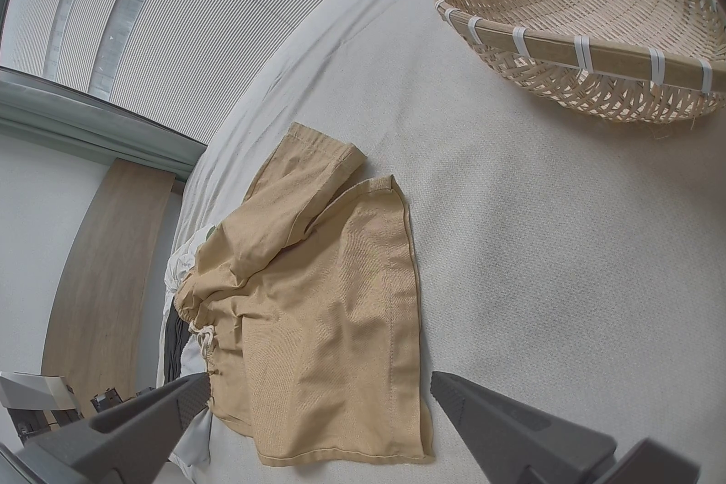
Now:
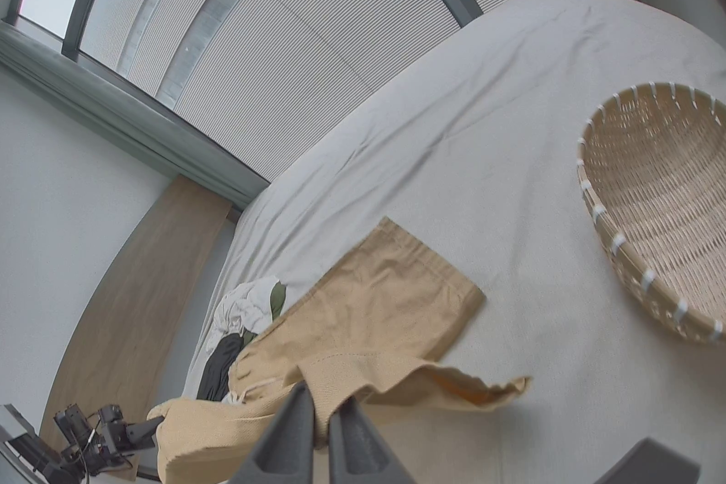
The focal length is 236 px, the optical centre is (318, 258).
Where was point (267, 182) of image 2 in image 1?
[204, 146]
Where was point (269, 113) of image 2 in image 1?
[192, 75]
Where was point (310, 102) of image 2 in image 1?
[231, 55]
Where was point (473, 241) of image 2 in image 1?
[362, 116]
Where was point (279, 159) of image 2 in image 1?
[214, 120]
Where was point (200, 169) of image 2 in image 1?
[135, 148]
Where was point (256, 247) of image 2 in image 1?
[197, 206]
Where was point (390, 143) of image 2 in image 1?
[299, 67]
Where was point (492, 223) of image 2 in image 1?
[380, 94]
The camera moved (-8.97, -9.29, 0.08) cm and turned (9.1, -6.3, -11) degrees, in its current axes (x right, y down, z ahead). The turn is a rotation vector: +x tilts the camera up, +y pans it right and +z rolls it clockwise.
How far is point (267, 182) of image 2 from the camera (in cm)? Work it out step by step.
Same point in image 1: (204, 146)
Lens distortion: too large to triangulate
Estimated depth ≈ 136.1 cm
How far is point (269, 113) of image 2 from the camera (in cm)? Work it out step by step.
Same point in image 1: (192, 75)
Lens distortion: too large to triangulate
Estimated depth ≈ 111.5 cm
